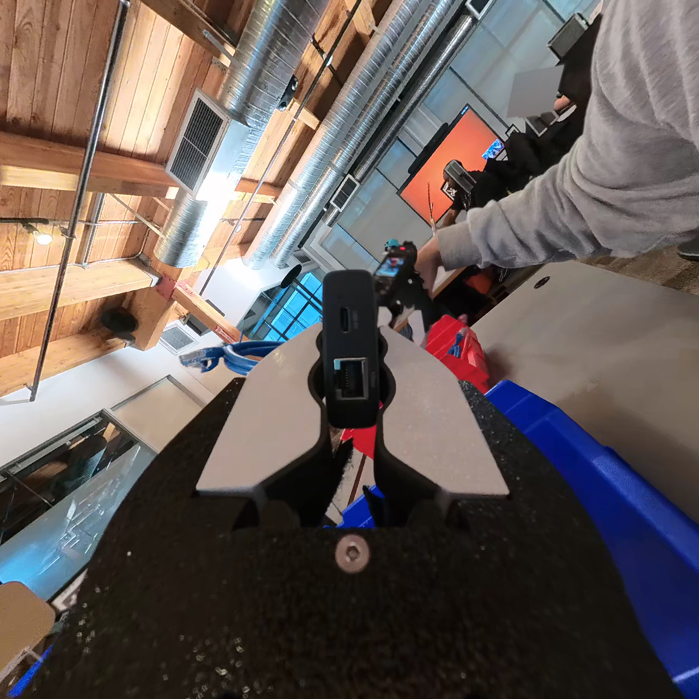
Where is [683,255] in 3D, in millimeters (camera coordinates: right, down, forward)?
(447, -126, 393)

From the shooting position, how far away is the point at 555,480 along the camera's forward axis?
0.065 meters

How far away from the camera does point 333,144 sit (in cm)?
427.6

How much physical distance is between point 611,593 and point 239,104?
305.1 cm

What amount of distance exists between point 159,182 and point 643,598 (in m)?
3.661

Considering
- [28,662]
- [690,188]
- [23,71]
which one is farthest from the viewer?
[23,71]

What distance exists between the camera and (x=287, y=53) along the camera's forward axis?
7.084 ft

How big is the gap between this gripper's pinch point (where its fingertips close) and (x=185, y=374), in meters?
5.157

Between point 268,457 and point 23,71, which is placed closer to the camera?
point 268,457

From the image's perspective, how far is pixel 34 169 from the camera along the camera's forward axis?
1878 mm

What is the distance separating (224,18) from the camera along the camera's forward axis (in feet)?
8.147

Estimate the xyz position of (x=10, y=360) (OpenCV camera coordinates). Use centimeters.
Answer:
(-372.1, 12.6, 321.4)

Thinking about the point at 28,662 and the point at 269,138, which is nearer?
the point at 28,662

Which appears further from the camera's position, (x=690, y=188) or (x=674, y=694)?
(x=690, y=188)

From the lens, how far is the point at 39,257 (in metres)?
2.719

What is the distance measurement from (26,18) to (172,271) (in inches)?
89.04

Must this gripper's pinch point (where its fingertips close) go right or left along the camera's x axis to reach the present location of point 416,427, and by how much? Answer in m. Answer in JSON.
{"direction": "right", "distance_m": 0.017}

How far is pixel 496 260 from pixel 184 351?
5.315 metres

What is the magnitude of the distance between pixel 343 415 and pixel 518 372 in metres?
0.449

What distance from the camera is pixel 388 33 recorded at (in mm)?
3576

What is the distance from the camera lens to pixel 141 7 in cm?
203.8

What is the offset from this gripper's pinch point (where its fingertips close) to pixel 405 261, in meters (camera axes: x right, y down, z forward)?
(0.081, -0.120, 0.285)

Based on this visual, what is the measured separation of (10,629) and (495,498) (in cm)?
172.9

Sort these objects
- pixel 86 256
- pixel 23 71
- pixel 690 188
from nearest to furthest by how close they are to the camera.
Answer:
pixel 690 188 < pixel 23 71 < pixel 86 256

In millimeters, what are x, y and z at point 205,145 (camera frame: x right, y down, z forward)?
(-1119, -1593, 2286)

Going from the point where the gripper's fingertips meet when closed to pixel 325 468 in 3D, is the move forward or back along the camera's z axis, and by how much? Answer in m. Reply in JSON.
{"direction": "back", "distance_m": 0.068}

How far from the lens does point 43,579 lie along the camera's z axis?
2503 mm
